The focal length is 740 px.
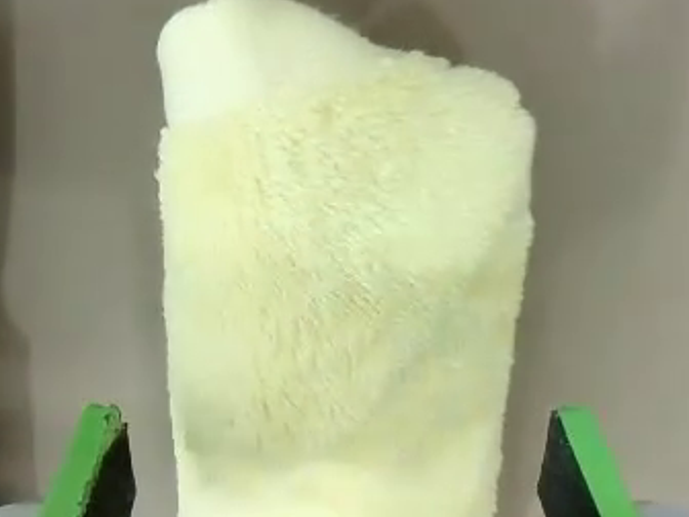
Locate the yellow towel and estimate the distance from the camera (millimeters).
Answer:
[343,302], 129 millimeters

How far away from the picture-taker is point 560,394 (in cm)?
19.9

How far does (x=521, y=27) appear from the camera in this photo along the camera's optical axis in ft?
0.557

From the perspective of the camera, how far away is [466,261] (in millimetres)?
129

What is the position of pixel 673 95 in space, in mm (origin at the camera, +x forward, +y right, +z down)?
(165, 80, -39)

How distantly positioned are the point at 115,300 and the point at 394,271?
131 millimetres

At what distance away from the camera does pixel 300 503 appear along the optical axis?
14.6 cm

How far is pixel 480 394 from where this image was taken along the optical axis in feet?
0.487

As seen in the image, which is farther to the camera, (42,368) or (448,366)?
(42,368)

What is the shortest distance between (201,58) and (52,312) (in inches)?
5.99

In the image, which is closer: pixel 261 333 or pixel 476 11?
pixel 261 333

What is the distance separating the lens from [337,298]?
12.8cm

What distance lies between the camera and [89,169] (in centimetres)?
21.6

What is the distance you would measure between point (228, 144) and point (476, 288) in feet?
0.168

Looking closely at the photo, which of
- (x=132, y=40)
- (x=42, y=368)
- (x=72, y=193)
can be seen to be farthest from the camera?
(x=42, y=368)

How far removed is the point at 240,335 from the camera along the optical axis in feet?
0.437

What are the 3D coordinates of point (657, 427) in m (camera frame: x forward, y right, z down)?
(0.195, 0.088, 0.049)

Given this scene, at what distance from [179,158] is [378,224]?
3.6cm
